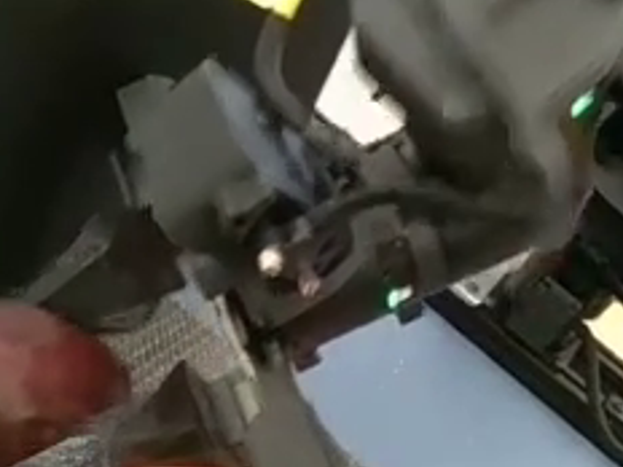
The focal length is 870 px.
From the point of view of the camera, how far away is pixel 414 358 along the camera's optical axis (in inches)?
19.45

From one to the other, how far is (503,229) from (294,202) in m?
0.066

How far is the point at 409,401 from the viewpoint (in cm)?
46.4

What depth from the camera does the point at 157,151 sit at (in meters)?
0.256

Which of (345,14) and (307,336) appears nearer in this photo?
(307,336)

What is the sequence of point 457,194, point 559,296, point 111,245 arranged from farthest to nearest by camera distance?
point 559,296, point 111,245, point 457,194

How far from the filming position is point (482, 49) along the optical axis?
8.46 inches

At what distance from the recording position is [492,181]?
241 millimetres

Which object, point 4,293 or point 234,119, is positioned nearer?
point 234,119

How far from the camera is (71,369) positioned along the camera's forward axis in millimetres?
307

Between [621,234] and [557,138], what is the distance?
27.8 centimetres

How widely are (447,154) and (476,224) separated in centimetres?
3.3

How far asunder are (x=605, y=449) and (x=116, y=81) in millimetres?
361

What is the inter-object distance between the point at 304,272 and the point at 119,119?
0.117 meters

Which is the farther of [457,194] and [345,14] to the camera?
[345,14]

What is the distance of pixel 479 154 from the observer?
23.0cm

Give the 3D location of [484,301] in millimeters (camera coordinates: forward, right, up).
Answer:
(536, 107, -43)

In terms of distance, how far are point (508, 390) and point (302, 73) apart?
0.225m

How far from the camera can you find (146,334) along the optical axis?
0.413m

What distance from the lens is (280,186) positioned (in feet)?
0.770

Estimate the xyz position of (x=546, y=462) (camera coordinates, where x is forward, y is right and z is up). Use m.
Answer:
(0.481, 0.134, -0.130)

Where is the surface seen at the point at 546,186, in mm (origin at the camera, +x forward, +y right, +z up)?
(239, 64, 12)

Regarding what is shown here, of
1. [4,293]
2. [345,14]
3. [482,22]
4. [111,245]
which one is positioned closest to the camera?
[482,22]
